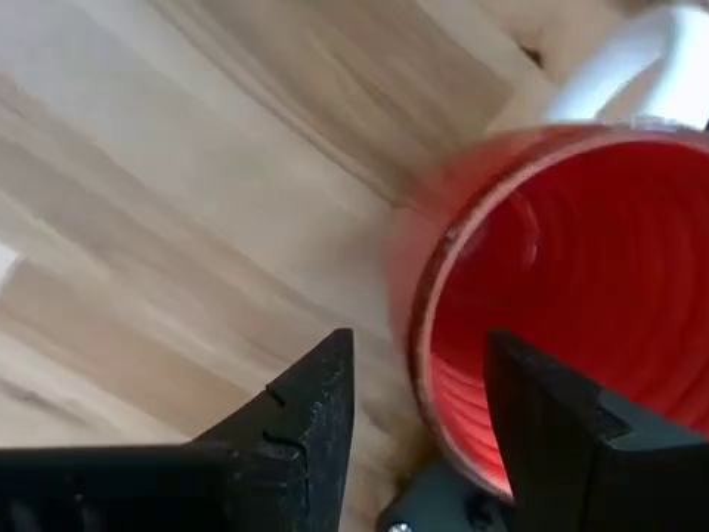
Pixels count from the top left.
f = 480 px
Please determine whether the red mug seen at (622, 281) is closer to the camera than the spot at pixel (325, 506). no
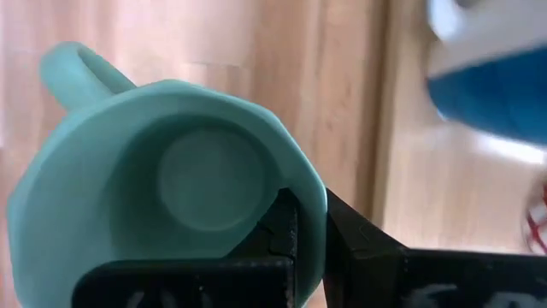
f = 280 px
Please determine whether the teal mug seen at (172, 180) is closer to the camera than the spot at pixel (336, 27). yes
